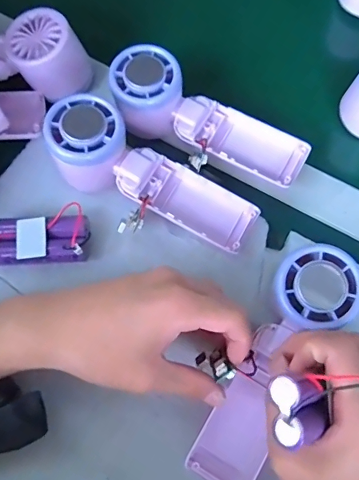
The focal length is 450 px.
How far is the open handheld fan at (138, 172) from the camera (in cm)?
33.9
